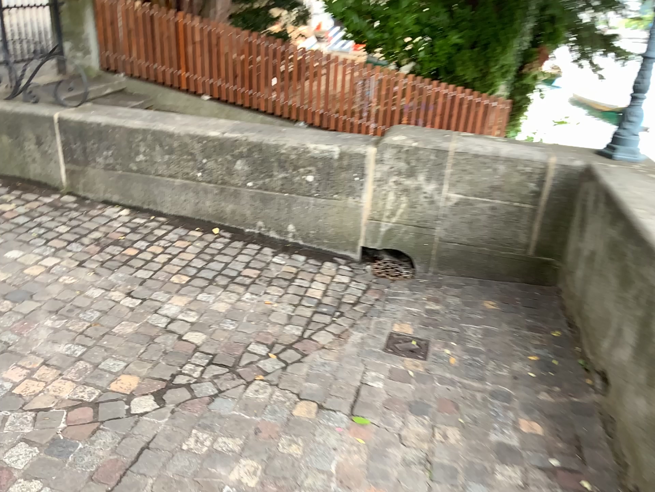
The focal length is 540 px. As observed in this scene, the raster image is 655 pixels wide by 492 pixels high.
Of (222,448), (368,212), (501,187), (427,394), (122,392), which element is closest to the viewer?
(222,448)

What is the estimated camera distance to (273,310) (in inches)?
110

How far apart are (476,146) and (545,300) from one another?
98cm

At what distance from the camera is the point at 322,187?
3.43 meters

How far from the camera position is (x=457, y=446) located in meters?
1.96

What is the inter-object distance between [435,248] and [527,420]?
1455 mm

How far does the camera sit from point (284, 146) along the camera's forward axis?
11.1ft

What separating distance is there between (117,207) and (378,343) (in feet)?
7.07

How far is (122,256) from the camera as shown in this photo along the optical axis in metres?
3.09

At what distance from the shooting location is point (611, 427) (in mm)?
2059

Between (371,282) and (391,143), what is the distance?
84cm

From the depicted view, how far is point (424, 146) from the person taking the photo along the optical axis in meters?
3.21

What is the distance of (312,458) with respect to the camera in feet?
6.09

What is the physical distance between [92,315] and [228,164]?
137 centimetres

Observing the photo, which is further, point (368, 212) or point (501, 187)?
point (368, 212)

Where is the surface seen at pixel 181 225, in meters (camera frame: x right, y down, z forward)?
(-0.93, -0.14, 3.60)

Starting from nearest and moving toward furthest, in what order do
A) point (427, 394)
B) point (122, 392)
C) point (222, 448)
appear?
point (222, 448)
point (122, 392)
point (427, 394)

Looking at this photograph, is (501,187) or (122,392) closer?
(122,392)

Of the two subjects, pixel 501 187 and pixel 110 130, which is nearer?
pixel 501 187

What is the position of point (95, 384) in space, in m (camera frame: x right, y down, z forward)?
(-0.88, 0.53, 2.10)

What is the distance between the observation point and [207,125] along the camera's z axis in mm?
3658

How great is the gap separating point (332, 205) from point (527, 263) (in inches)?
49.3

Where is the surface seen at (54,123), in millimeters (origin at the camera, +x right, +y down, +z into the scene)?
(-1813, -832, 3664)
